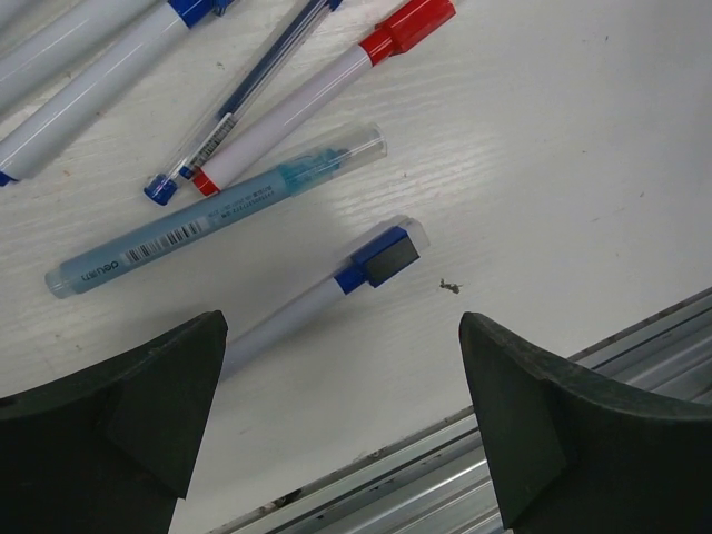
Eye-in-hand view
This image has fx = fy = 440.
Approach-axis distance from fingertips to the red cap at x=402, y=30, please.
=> around 7 cm
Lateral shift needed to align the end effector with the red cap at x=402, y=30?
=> 2 cm right
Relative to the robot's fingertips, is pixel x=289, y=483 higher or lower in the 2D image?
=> lower
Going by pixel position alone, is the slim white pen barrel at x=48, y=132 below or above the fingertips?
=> above
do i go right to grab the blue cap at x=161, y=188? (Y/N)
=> N
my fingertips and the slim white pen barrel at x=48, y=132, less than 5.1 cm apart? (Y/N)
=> N
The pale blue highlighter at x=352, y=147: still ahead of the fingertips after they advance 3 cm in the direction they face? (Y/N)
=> Y
